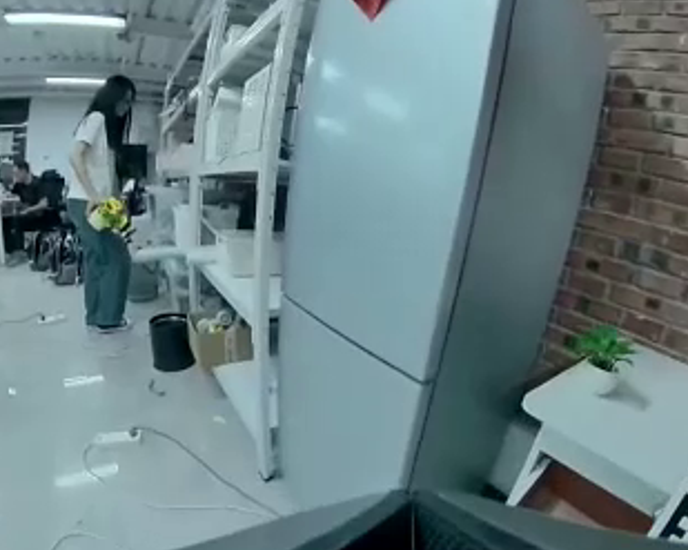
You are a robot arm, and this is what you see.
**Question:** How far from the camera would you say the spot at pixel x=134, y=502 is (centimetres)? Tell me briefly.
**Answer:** I'd say 86.5 cm.

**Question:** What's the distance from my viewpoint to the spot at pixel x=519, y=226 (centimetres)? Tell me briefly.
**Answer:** Maybe 55.9 cm.

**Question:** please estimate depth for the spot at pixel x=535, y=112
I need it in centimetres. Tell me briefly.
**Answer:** Approximately 49.4 cm.

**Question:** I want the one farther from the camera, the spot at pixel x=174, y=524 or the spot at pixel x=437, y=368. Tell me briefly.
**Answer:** That would be the spot at pixel x=174, y=524.

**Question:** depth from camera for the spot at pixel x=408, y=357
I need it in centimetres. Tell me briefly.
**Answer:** Roughly 50.9 cm from the viewpoint.

